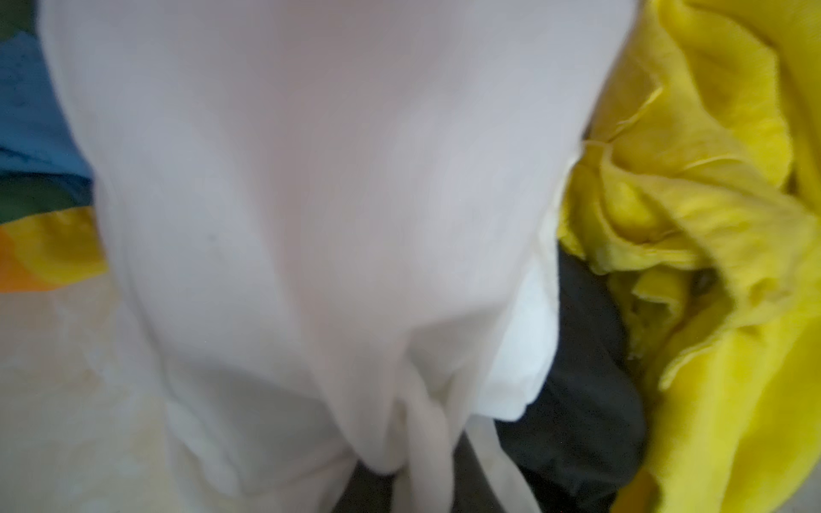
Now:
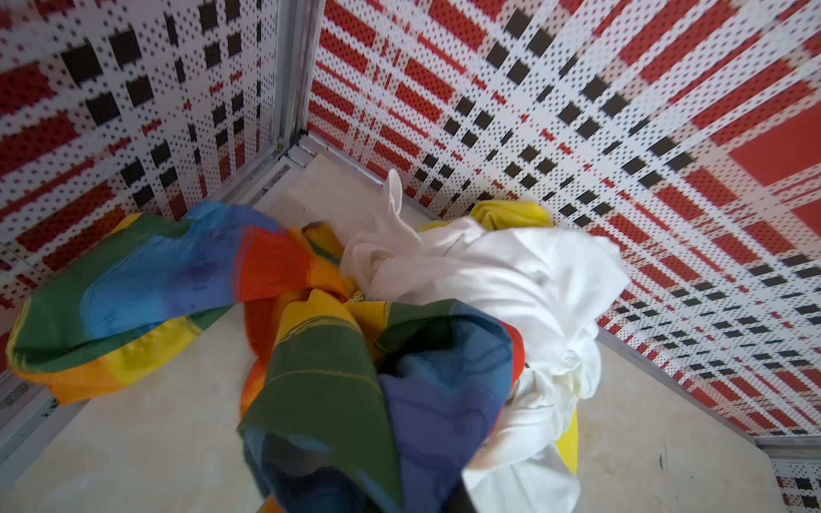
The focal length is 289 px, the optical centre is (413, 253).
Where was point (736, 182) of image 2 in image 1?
out of view
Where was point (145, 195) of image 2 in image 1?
out of view
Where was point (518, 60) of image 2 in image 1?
out of view
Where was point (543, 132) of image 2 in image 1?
out of view
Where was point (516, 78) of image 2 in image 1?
out of view
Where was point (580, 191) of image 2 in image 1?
out of view
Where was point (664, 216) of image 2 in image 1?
out of view
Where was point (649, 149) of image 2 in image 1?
out of view
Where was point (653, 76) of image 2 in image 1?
out of view
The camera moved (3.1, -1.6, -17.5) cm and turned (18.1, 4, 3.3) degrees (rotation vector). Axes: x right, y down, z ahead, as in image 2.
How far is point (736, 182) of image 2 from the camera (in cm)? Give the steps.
Match in image 1: out of view, so can't triangulate
Depth by eye ≈ 34.2 cm
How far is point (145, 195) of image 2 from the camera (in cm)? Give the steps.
Match in image 1: out of view, so can't triangulate
Depth by eye ≈ 29.3 cm
